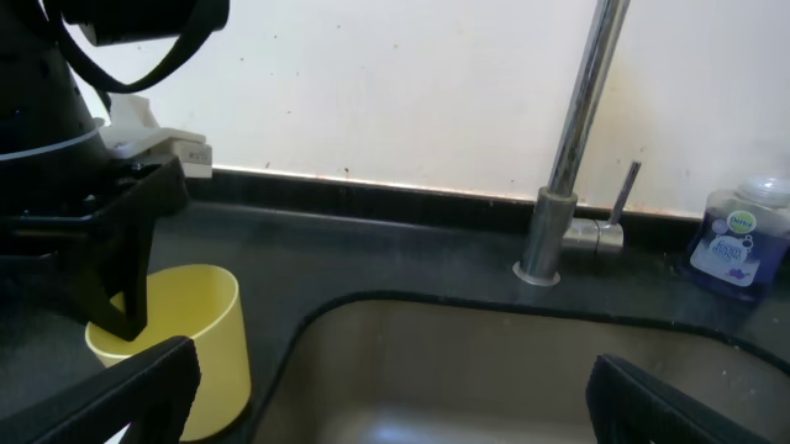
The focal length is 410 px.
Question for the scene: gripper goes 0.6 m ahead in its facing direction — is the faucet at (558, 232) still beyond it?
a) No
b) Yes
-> a) No
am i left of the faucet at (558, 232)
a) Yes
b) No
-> a) Yes
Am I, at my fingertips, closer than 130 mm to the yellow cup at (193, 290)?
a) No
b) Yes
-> a) No
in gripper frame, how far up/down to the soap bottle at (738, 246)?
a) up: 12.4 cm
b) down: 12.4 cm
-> b) down: 12.4 cm
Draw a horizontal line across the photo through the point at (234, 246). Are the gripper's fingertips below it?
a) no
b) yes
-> b) yes
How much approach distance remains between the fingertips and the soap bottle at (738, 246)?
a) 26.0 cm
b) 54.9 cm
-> a) 26.0 cm
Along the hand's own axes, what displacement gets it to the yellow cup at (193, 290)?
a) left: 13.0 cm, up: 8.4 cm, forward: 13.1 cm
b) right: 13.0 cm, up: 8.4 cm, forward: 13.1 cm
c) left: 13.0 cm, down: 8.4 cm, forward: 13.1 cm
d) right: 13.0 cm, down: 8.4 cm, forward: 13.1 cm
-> c) left: 13.0 cm, down: 8.4 cm, forward: 13.1 cm
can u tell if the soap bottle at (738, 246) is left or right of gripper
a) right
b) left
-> a) right
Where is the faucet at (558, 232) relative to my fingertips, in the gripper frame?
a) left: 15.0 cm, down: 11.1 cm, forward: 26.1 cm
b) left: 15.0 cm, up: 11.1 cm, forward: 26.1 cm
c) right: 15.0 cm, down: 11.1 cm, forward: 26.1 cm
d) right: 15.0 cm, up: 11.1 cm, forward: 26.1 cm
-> c) right: 15.0 cm, down: 11.1 cm, forward: 26.1 cm
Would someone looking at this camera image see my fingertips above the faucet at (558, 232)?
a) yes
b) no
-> b) no
